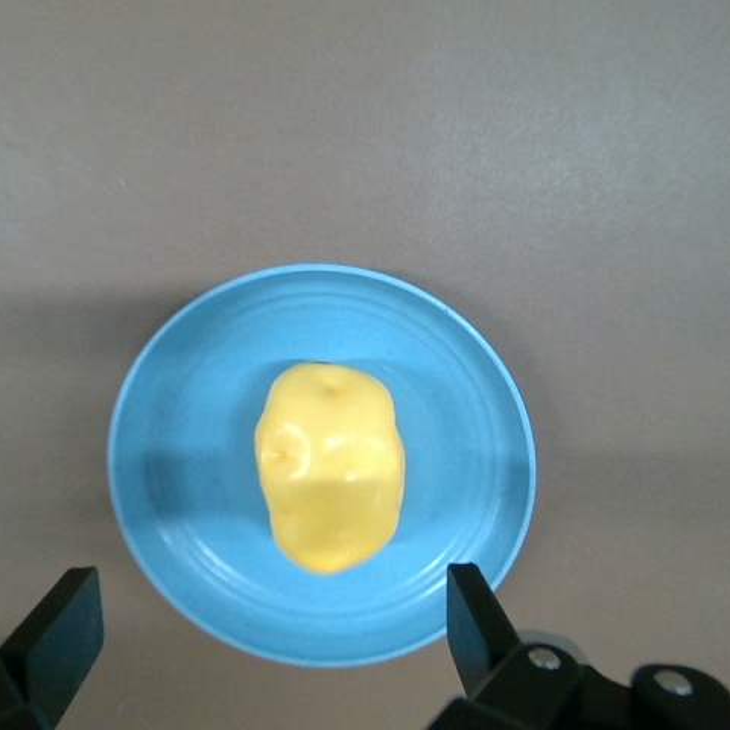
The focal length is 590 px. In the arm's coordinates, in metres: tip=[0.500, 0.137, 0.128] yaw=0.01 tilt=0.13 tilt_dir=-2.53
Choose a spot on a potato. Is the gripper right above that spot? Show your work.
Potato: pixel (329, 464)
Where the gripper would land: (305, 480)
Error right in the picture ≈ 0.010 m
Error up in the picture ≈ 0.007 m
Picture right, in the arm's axes = (cos(yaw), sin(yaw)) = (cos(0.01), sin(0.01)) = (1.000, 0.010)
Picture up, in the arm's axes = (-sin(yaw), cos(yaw)) = (-0.010, 1.000)
Move = error right × picture right + error up × picture up = 0.010 × (1.000, 0.010) + 0.007 × (-0.010, 1.000) = (0.010, 0.007) m
Goal = tip + move = (0.500, 0.137) + (0.010, 0.007) = (0.510, 0.144) m
Distance to move = √(0.010² + 0.007²) = 0.012 m
Lined up (within 0.02 m)? 0.012 < 0.02, so yes
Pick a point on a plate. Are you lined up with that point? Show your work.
Plate: pixel (175, 441)
Where the gripper would land: (305, 480)
Error right in the picture ≈ -0.069 m
Error up in the picture ≈ 0.000 m
Picture right, in the arm's axes = (cos(yaw), sin(yaw)) = (cos(0.01), sin(0.01)) = (1.000, 0.010)
Picture up, in the arm's axes = (-sin(yaw), cos(yaw)) = (-0.010, 1.000)
Move = error right × picture right + error up × picture up = -0.069 × (1.000, 0.010) + 0.000 × (-0.010, 1.000) = (-0.069, -0.001) m
Goal = tip + move = (0.500, 0.137) + (-0.069, -0.001) = (0.431, 0.136) m
Distance to move = √((-0.069)² + (-0.001)²) = 0.069 m
Lined up (within 0.02 m)? 0.069 ≥ 0.02, so no
